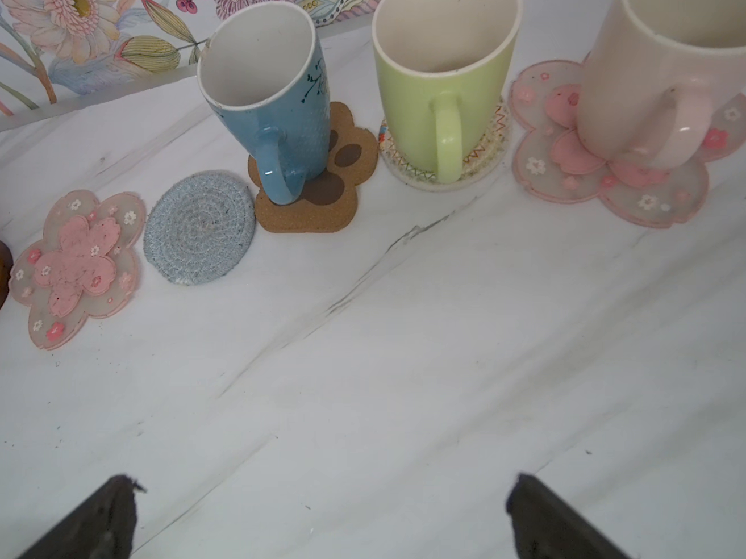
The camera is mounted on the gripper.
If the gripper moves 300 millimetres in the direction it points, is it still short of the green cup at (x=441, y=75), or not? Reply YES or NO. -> NO.
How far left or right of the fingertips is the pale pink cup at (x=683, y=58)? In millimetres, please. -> In the left-right direction, the pale pink cup at (x=683, y=58) is displaced from the claw by 179 millimetres to the right.
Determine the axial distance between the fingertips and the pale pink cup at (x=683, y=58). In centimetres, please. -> Only counting the approach direction, the pale pink cup at (x=683, y=58) is forward of the fingertip plane by 14.5 centimetres.
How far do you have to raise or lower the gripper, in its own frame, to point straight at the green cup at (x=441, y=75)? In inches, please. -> For the arm to point straight at the green cup at (x=441, y=75), its up/down shift in the gripper's frame is 3.4 inches up.
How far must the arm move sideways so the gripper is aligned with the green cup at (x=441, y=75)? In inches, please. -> The side-to-side move that centers the gripper on the green cup at (x=441, y=75) is 2.7 inches to the right.
